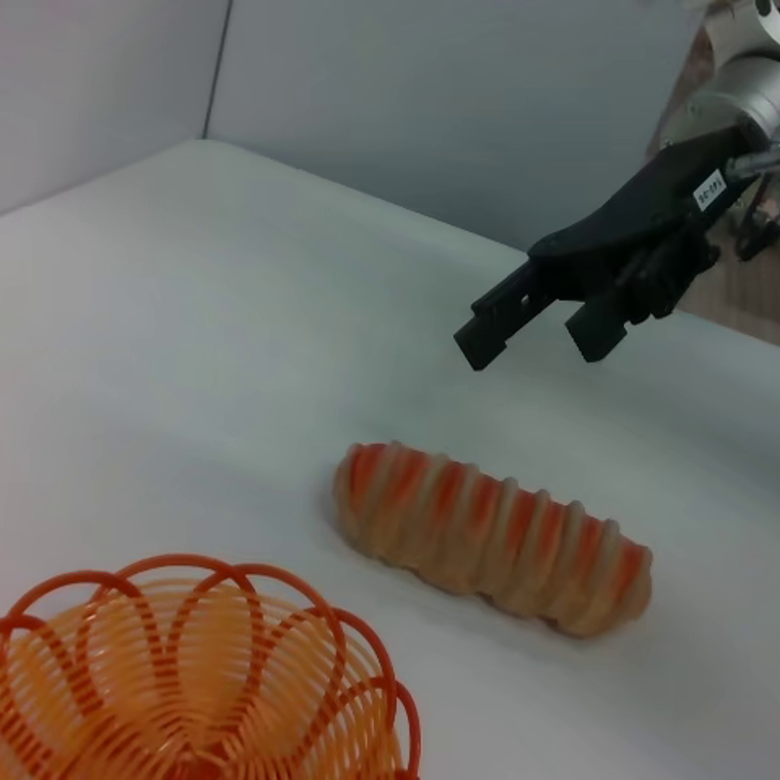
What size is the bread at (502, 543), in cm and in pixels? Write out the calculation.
Real size: about 13.7 cm
Opposite edges: (334, 483), (649, 596)
Apparent size = sqrt((649 - 334)^2 + (596 - 483)^2) = 335 px
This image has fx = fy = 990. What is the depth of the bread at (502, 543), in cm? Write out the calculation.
Distance = focal length * real size / apparent size = 990 * 13.7 / 335 = 40.5 cm
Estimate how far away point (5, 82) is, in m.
0.551
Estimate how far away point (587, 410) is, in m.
0.586
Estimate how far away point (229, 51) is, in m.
0.805
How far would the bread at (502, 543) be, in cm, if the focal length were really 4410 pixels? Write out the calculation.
Distance = focal length * real size / apparent size = 4410 * 13.7 / 335 = 180.3 cm
